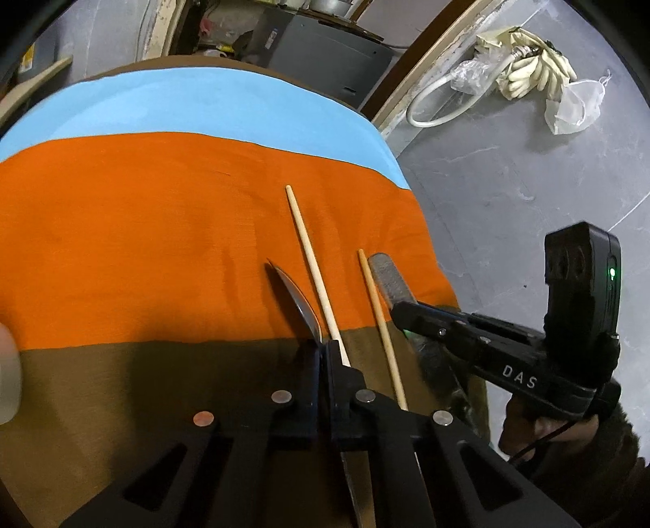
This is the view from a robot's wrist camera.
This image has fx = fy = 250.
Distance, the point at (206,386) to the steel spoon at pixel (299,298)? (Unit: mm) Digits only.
66
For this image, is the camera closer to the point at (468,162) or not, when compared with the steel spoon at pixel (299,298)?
no
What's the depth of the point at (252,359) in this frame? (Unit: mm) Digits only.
111
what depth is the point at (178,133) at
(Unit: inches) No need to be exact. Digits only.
6
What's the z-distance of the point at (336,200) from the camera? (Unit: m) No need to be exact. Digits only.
0.19
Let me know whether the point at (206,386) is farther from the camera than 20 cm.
no
